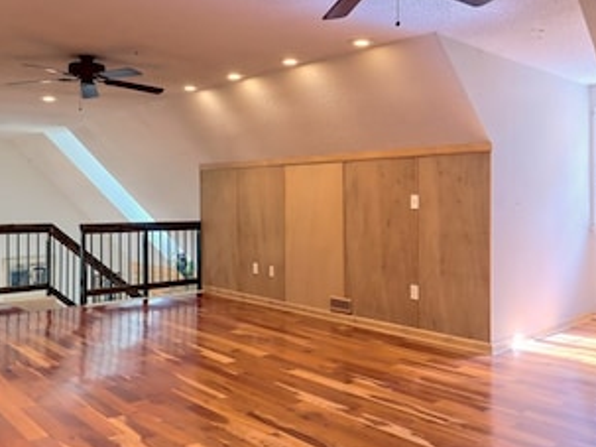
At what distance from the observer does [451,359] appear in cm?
474

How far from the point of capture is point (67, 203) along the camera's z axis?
11843 mm

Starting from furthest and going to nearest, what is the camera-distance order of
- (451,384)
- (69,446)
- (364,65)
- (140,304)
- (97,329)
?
(140,304), (97,329), (364,65), (451,384), (69,446)

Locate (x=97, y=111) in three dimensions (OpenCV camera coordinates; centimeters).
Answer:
(-271, -153, 805)

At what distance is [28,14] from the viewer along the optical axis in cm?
393

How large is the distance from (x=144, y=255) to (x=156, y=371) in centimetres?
305

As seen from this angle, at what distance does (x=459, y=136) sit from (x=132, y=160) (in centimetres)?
575

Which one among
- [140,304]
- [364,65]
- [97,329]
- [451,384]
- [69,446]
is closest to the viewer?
[69,446]

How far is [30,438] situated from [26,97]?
4.89 metres

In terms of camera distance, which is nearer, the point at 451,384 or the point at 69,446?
the point at 69,446

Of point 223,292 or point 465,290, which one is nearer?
point 465,290

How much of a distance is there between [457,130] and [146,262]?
415 centimetres

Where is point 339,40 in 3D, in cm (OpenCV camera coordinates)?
(32, -142, 447)

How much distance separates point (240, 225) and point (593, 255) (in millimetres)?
4112

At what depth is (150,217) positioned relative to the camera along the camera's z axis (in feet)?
34.8

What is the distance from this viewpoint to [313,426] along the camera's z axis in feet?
11.0

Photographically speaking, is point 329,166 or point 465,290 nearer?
point 465,290

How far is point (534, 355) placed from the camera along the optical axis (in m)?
4.79

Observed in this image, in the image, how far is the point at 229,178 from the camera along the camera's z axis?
7714 millimetres

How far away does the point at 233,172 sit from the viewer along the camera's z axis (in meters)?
7.64

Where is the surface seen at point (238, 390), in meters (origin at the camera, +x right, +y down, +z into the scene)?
(-0.38, 1.10, 3.97)

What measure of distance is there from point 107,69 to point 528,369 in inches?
171

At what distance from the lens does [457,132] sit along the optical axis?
4962 millimetres
